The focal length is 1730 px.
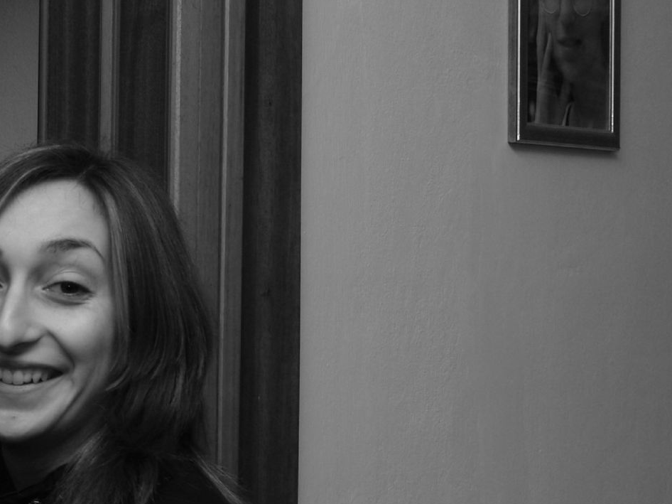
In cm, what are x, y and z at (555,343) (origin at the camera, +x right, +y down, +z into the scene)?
(37, 15, 289)

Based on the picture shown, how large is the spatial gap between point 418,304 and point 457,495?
32cm

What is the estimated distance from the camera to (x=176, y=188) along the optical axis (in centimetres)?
218

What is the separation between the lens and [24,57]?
3.13 metres

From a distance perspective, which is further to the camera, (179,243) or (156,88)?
(156,88)

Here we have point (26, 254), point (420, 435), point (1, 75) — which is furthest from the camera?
point (1, 75)

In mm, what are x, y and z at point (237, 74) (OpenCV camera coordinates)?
(-127, -228, 2241)

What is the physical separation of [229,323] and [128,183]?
773mm

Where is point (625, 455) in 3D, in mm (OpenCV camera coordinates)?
(516, 362, 3057)

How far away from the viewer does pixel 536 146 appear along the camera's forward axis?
2.85 m

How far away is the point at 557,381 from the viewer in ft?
9.49

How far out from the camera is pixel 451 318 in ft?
8.68

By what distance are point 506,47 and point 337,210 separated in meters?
0.52

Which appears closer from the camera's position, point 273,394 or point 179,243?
point 179,243

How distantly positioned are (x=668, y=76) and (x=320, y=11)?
39.1 inches

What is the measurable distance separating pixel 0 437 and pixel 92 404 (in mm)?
86

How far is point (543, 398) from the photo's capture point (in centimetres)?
286

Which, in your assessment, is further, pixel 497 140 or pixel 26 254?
pixel 497 140

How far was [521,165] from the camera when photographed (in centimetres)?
281

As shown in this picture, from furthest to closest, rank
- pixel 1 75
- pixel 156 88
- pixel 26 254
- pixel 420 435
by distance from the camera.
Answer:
pixel 1 75 → pixel 420 435 → pixel 156 88 → pixel 26 254

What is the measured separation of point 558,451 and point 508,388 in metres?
0.19

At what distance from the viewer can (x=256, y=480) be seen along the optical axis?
88.6 inches

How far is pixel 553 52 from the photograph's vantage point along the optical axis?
112 inches
